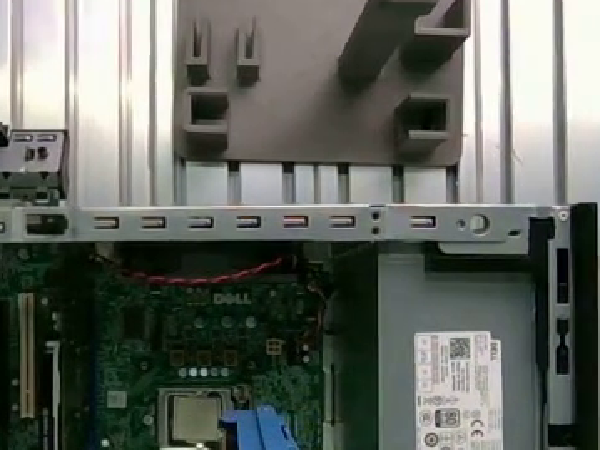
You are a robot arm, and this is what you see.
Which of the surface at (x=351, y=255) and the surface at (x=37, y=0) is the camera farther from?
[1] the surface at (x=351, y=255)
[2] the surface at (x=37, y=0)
2

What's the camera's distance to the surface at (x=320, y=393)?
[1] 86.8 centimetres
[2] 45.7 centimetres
2

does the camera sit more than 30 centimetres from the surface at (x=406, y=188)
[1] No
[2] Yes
2

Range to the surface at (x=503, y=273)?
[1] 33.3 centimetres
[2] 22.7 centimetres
1

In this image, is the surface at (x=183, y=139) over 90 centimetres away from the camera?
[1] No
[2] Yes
1

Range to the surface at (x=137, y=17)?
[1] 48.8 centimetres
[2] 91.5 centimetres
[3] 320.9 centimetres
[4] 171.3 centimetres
1

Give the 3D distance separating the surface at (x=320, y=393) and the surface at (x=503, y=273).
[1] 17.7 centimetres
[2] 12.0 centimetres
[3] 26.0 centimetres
1

